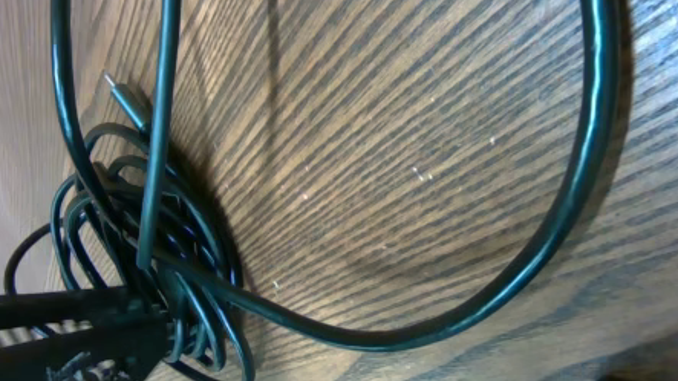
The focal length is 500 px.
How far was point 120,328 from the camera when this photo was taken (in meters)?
0.168

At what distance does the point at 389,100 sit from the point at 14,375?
12.9cm

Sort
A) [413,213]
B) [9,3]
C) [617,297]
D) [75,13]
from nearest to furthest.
[617,297]
[413,213]
[75,13]
[9,3]

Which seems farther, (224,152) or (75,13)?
(75,13)

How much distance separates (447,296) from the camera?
11.5cm

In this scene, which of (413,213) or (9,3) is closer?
(413,213)

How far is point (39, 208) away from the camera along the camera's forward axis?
0.423 metres

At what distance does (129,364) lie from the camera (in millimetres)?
169

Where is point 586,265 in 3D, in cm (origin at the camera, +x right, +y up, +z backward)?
(4.5, -1.4, -8.8)

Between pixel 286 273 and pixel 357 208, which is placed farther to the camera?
pixel 286 273

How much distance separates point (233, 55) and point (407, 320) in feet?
0.294

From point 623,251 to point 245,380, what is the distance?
160 millimetres

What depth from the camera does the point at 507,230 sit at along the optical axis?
9.8cm

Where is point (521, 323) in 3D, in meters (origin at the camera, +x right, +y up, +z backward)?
(0.038, -0.028, -0.101)

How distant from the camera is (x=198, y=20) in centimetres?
15.5

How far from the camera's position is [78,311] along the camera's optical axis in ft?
0.606

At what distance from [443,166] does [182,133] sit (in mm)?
115

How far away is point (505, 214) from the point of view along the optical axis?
3.82 inches

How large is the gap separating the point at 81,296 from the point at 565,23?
0.603 feet

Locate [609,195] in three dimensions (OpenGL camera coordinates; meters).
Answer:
(0.045, -0.001, -0.081)

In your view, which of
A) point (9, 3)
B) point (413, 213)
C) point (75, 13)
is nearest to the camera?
point (413, 213)

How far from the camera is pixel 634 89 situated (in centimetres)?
7.4

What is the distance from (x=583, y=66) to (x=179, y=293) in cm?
15.2
